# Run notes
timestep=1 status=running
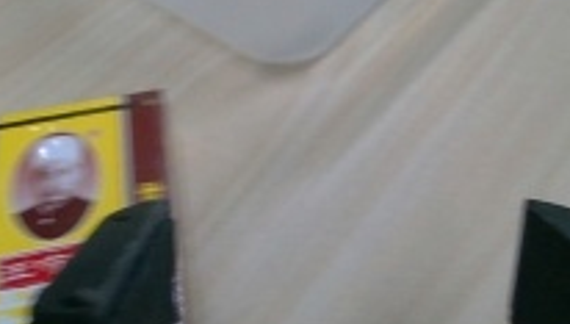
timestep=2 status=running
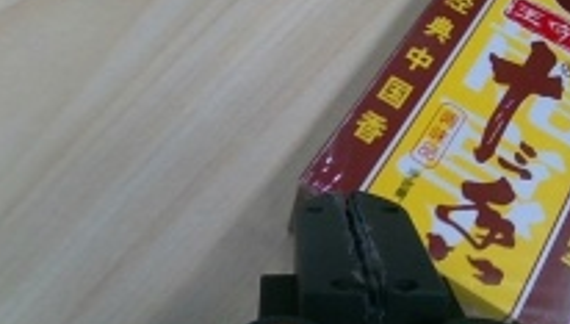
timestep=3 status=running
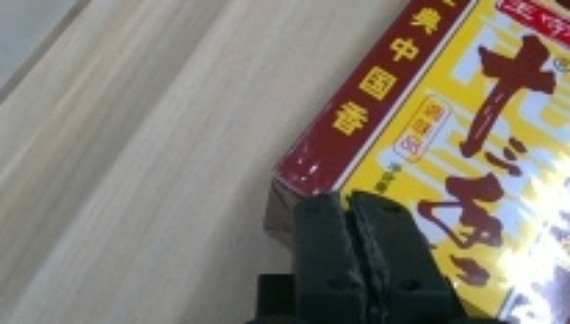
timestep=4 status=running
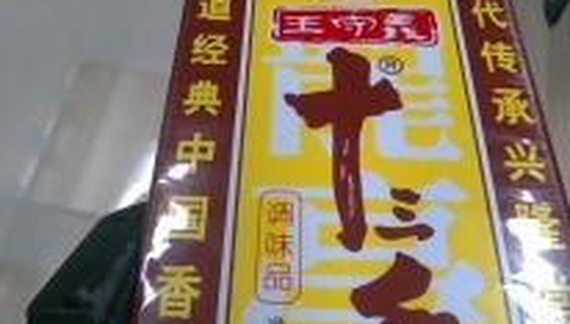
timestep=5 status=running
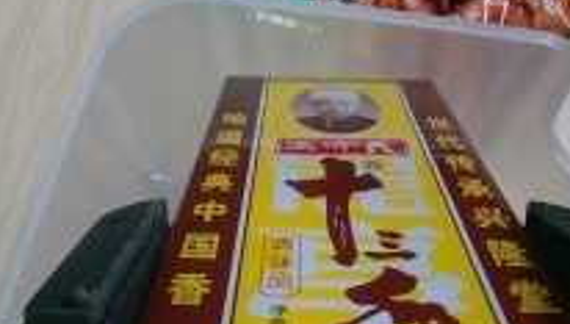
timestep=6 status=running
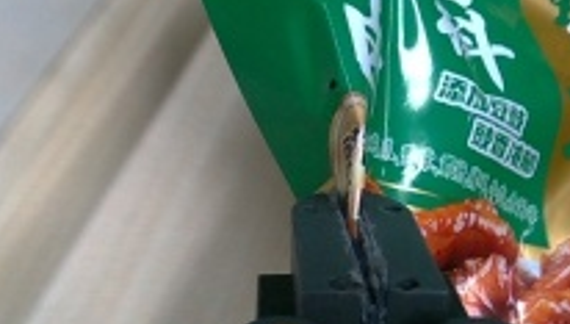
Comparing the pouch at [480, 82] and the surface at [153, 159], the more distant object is the surface at [153, 159].
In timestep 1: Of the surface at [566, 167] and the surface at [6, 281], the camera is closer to the surface at [6, 281].
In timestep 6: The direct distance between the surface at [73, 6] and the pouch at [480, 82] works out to 11.4 cm.
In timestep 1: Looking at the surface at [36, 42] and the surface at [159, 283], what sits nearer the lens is the surface at [159, 283].
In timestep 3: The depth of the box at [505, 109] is 11.9 cm.
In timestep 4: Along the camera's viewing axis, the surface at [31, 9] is 24.5 cm out.
